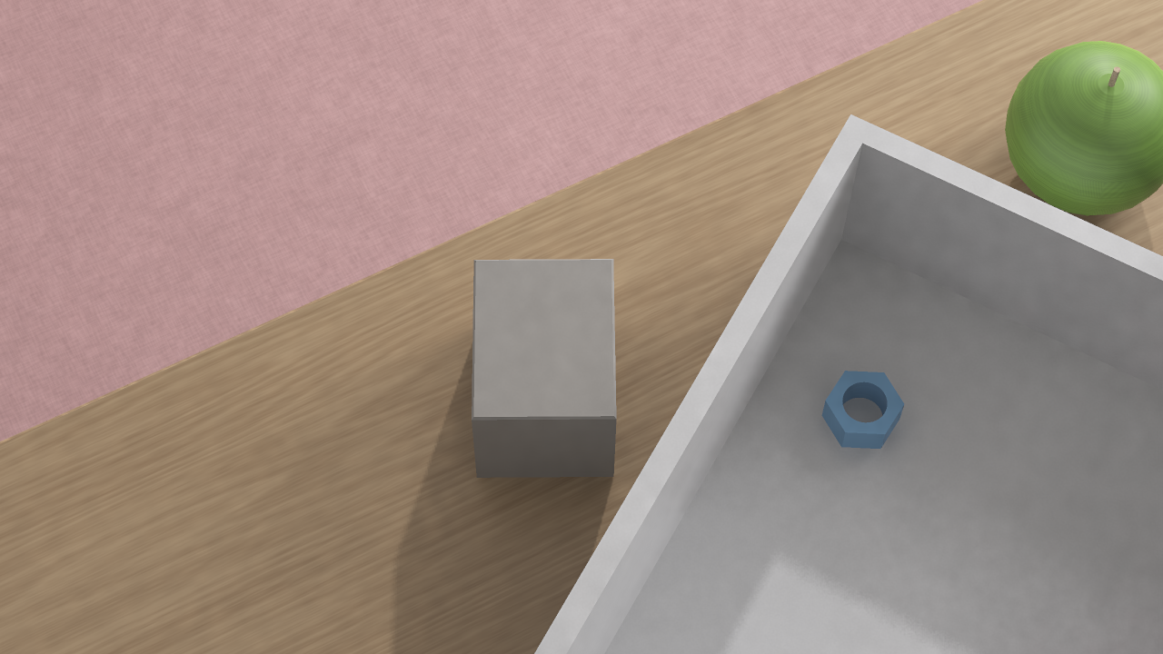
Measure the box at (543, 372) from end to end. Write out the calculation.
Physical size ≈ 8.1 cm
Edge pixels: (542, 260), (544, 476)
Size in the image = √((544 - 542)² + (476 - 260)²) = 216 px
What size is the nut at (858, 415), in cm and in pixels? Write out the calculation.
Physical size ≈ 3.2 cm
Edge pixels: (840, 444), (885, 375)
Size in the image = √((885 - 840)² + (444 - 375)²) = 82 px
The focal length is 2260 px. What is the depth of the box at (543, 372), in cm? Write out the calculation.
Distance = focal length × physical size / size in the image = 2260 × 8.1 / 216 = 84.8 cm
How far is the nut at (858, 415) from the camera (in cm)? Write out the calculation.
Distance = focal length × physical size / size in the image = 2260 × 3.2 / 82 = 88.2 cm
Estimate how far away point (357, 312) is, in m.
0.882
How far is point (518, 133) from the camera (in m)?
2.024
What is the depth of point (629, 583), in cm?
79.5
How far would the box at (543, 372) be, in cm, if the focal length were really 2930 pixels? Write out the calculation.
Distance = focal length × physical size / size in the image = 2930 × 8.1 / 216 = 109.9 cm
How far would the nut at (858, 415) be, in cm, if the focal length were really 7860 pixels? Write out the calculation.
Distance = focal length × physical size / size in the image = 7860 × 3.2 / 82 = 306.7 cm
